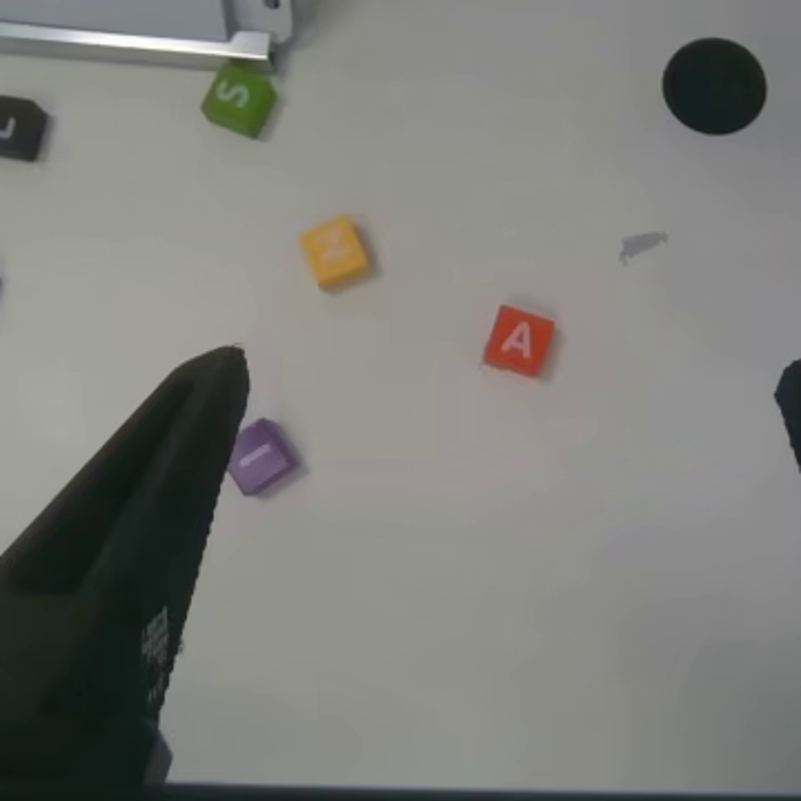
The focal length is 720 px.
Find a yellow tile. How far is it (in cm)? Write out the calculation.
Location: (334, 252)
Opposite edges: (323, 223), (346, 280)
Size in the image = sqrt((346 - 323)^2 + (280 - 223)^2) = 61 px
True size ≈ 3.3 cm
Depth = focal length * true size / size in the image = 720 * 3.3 / 61 = 39.0 cm
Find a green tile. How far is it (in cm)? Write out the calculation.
Location: (241, 99)
Opposite edges: (209, 87), (271, 112)
Size in the image = sqrt((271 - 209)^2 + (112 - 87)^2) = 67 px
True size ≈ 3.5 cm
Depth = focal length * true size / size in the image = 720 * 3.5 / 67 = 37.6 cm
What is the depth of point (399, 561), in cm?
37.5
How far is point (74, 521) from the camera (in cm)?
8.6
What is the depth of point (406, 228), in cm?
39.7
